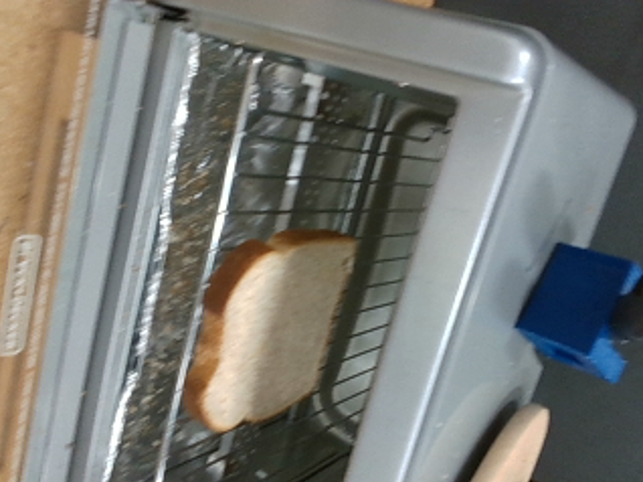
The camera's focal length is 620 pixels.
Work out whether point (601, 177) or point (615, 77) is the more distant one. Tell me briefly. -> Point (615, 77).
Report the depth value at point (621, 306). Answer in millimeters. Answer in a sentence. -> The depth is 280 millimetres.
How far does point (1, 86) lie from the point of view of this shot (millimeters)? Answer in a sentence. -> Point (1, 86) sits about 316 millimetres away.
What distance is point (211, 165) from the camera at (millimeters)? Answer in a sentence. -> The depth is 355 millimetres.
In three-dimensional space, how far apart are point (211, 165) and point (601, 177) (millimeters)? Answer in a sentence. -> They're about 221 millimetres apart.
